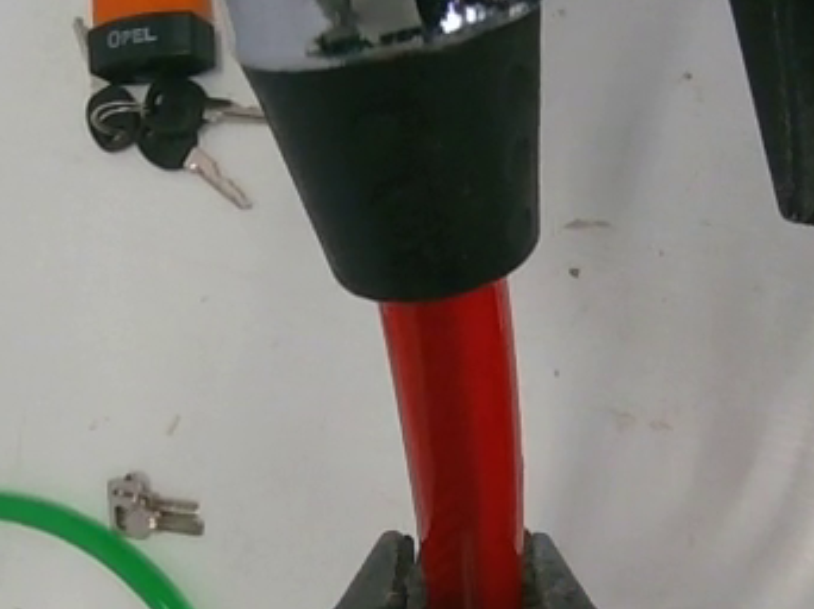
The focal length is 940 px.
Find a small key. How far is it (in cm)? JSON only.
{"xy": [115, 120], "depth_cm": 35.3}
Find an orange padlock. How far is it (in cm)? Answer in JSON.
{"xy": [153, 3], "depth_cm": 33.0}
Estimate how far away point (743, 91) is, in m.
0.299
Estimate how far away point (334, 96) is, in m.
0.073
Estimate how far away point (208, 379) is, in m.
0.366
